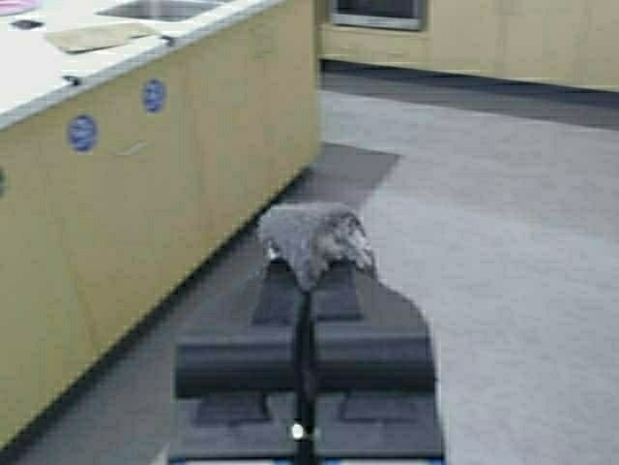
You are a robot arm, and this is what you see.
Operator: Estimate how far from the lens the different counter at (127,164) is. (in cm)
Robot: 162.1 centimetres.
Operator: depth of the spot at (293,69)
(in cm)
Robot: 228.5 centimetres.
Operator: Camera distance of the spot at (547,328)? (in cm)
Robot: 181.1 centimetres.
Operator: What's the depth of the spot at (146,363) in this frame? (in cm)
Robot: 175.9 centimetres.
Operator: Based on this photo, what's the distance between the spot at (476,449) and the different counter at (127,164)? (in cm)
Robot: 112.9 centimetres.
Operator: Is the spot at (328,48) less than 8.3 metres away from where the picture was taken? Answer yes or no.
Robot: Yes.
